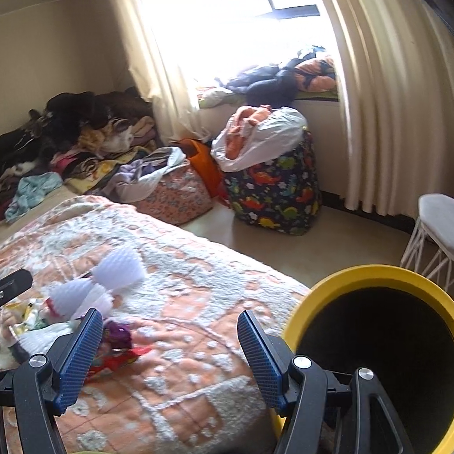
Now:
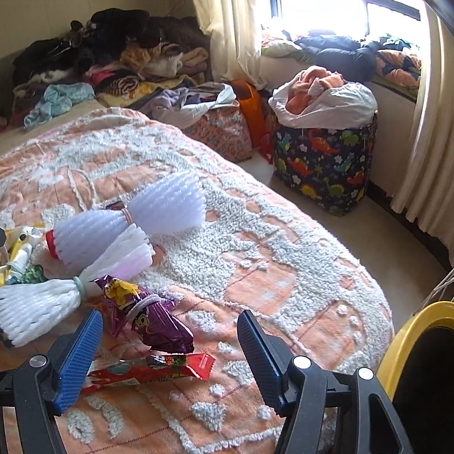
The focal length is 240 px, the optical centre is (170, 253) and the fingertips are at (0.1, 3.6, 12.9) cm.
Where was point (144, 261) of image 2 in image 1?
[105, 305]
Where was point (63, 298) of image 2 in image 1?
[62, 332]
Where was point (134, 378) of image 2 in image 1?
[107, 368]
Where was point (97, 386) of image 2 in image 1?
[87, 378]
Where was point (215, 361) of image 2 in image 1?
[156, 352]
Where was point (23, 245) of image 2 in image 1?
[31, 310]
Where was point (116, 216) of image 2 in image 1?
[87, 281]
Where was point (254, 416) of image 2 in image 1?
[187, 382]
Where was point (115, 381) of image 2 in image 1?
[97, 372]
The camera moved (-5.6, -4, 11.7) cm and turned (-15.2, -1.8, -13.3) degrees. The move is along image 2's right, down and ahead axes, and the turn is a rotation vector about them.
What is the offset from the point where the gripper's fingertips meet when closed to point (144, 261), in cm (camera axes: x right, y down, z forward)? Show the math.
Same point in image 1: (105, 305)
Lens distortion: small
Without the rotation = (105, 305) rotated by (15.2, 1.8, 13.3) degrees = (111, 226)
Parallax in y = 226 - 261 = -35 px
Pixels from centre = 226 - 253 = -27 px
Depth = (focal length * move down - pixels from centre * move ahead) / parallax = (240 * (-4) - (-27) * 11.7) / (-35) = (-960 - (-315.9)) / (-35) = -644.1 / (-35) = 18.4 cm
Right of the camera = (x - centre x) * depth / focal length = (144 - 170) * 18.4 / 240 = -2.0 cm
Down from the camera = (y - centre y) * depth / focal length = (261 - 253) * 18.4 / 240 = 0.6 cm
Offset = (right, down, depth) - fingertips = (-2.0, 0.6, 18.4) - (0.1, 3.6, 12.9) = (-2.1, -3.0, 5.5) cm
Would closing now pinch that exact spot? no
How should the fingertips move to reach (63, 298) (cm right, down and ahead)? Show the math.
Same point in image 1: (62, 332)
Lens distortion: too large to triangulate
Depth ~ 16.6 cm
Right of the camera ~ -8.1 cm
Down from the camera ~ 3.4 cm
Offset = (right, down, depth) - fingertips = (-8.1, 3.4, 16.6) - (0.1, 3.6, 12.9) = (-8.2, -0.2, 3.7) cm
Would closing now pinch that exact spot? no
